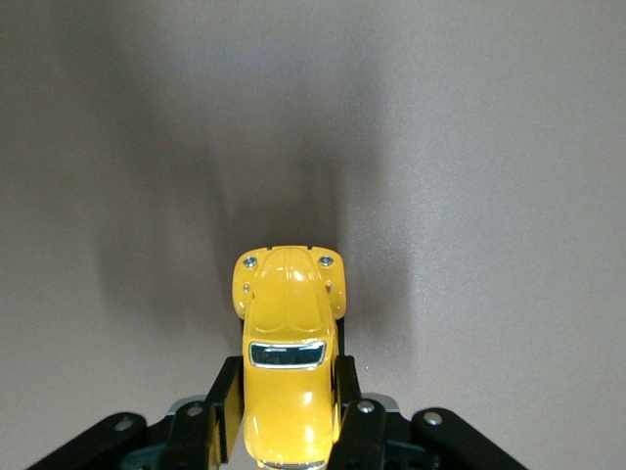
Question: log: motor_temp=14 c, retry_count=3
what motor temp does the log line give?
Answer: 14 c

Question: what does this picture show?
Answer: it shows a yellow toy car held between black gripper fingers over a plain grey surface.

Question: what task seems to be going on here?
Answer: a gripper seems to be picking up or placing a yellow toy car.

Question: I need to know which of the yellow beetle car at x=289, y=353 and the spot at pixel x=307, y=101 is farther from the camera.
Answer: spot at pixel x=307, y=101

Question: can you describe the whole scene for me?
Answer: a small yellow toy car with a rounded, old-fashioned shape is held between two black gripper fingers, seen from above. behind it is a plain grey surface with soft, blurry shadows spreading out from the gripper and car. nothing else is in view.

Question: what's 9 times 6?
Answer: 54

Question: Quick one: depth of the spot at pixel x=458, y=296 (cm)? Leave out the unit.
Answer: 17

